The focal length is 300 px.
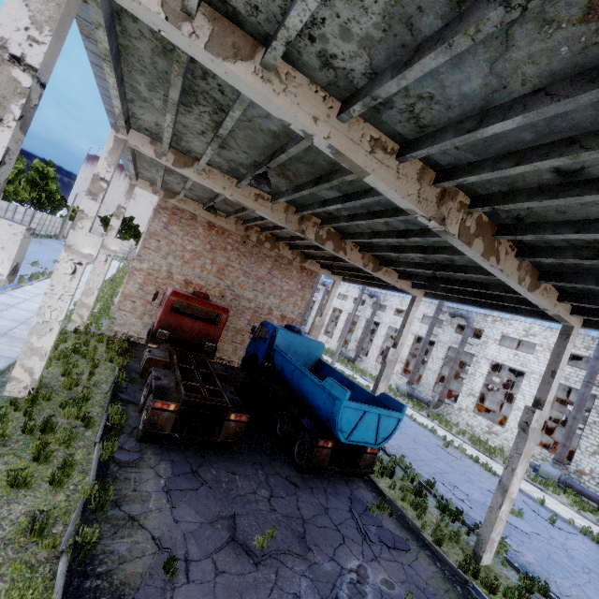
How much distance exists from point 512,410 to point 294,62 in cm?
3031

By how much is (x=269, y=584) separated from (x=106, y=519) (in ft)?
11.0

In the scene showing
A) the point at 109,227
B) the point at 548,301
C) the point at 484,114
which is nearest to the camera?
the point at 484,114

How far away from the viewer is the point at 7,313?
1338 cm

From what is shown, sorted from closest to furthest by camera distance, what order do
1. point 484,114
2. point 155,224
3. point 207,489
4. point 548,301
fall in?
point 484,114 → point 207,489 → point 548,301 → point 155,224

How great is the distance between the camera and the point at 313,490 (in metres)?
9.21

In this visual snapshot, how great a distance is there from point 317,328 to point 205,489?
13.8m

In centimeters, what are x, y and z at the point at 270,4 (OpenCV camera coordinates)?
(-32, -326, 331)

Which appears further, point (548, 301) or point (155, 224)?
point (155, 224)

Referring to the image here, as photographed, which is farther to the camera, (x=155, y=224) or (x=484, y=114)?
(x=155, y=224)

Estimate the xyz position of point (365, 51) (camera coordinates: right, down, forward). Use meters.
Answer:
(0.77, -2.92, 3.52)

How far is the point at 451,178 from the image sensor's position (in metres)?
5.21

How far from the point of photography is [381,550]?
780 centimetres

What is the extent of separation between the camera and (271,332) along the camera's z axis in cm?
1467

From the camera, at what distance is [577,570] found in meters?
10.7

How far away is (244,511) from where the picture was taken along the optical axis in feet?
23.7

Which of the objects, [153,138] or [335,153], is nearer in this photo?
[335,153]

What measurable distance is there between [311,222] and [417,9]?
8352 millimetres

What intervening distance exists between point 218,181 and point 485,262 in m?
7.88

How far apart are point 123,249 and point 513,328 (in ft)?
241

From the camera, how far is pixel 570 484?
19922mm

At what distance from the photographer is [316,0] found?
2801mm

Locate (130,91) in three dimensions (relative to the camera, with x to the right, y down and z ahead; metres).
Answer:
(-3.54, -4.37, 6.28)
